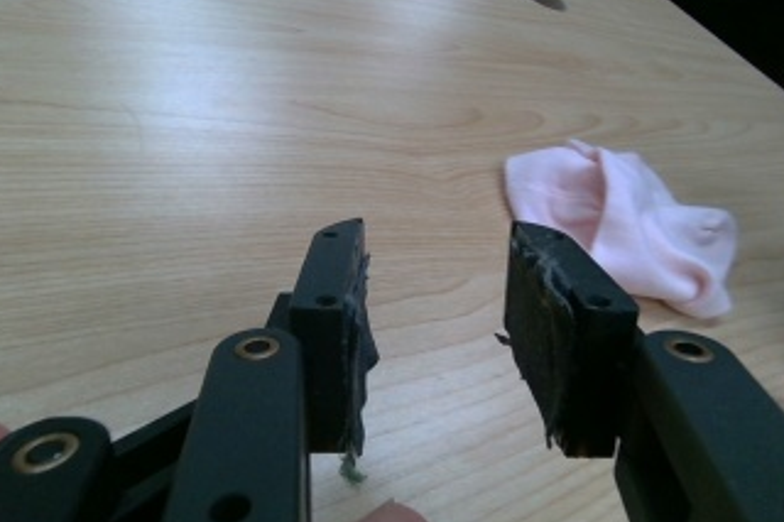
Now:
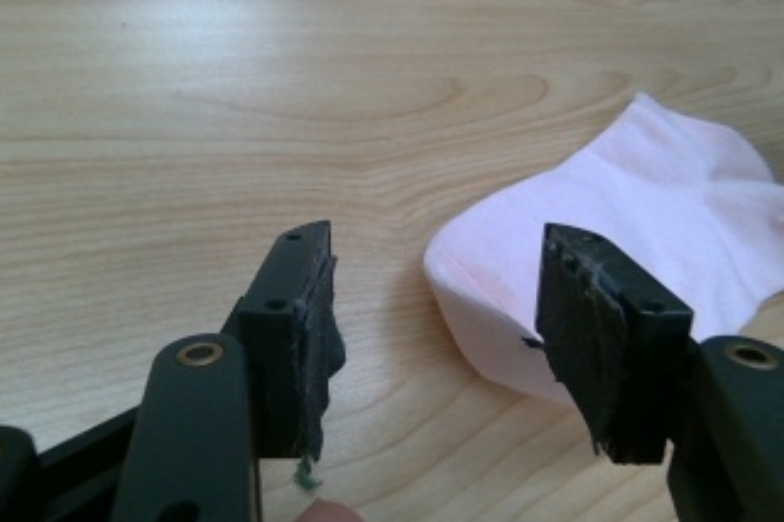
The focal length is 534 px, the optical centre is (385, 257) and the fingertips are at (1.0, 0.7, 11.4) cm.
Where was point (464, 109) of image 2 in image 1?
[484, 127]
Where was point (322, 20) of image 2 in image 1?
[379, 66]
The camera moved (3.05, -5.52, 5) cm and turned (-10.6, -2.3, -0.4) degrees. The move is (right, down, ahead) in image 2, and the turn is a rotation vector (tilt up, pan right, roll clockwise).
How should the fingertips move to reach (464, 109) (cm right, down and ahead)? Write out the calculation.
Match in image 1: (484, 127)
Lens distortion: small
With the camera's turn undone = (484, 127) rotated by (10.6, 2.3, 0.4) degrees = (515, 15)
Shift in y = 15 - 109 = -94 px
Pixels from centre = 15 - 257 = -242 px
Depth = (focal length · move down - pixels from centre · move ahead) / shift = (534 · (-5.52) - (-242) · 5) / (-94) = (-2947.68 - (-1210)) / (-94) = -1737.68 / (-94) = 18.5 cm
Right of the camera = (x - centre x) · depth / focal length = (464 - 385) · 18.5 / 534 = 2.7 cm
Down from the camera = (y - centre y) · depth / focal length = (109 - 257) · 18.5 / 534 = -5.1 cm
From the fingertips = (right, down, depth) - fingertips = (2.7, -5.1, 18.5) - (1.0, 0.7, 11.4) = (1.7, -5.8, 7.1) cm
Would closing now pinch that exact spot? no
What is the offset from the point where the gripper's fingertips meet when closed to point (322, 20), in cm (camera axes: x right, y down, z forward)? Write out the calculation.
Match in image 1: (379, 66)
Lens distortion: small
With the camera's turn undone = (379, 66) rotated by (10.6, 2.3, 0.4) degrees = (403, -55)
Shift in x = 403 - 322 = 81 px
Pixels from centre = 403 - 385 = 18 px
Depth = (focal length · move right - pixels from centre · move ahead) / shift = (534 · 3.05 - 18 · 5) / 81 = (1628.7 - 90) / 81 = 1538.7 / 81 = 19.0 cm
Right of the camera = (x - centre x) · depth / focal length = (322 - 385) · 19.0 / 534 = -2.2 cm
Down from the camera = (y - centre y) · depth / focal length = (20 - 257) · 19.0 / 534 = -8.4 cm
From the fingertips = (right, down, depth) - fingertips = (-2.2, -8.4, 19.0) - (1.0, 0.7, 11.4) = (-3.2, -9.1, 7.6) cm
Would closing now pinch that exact spot? no
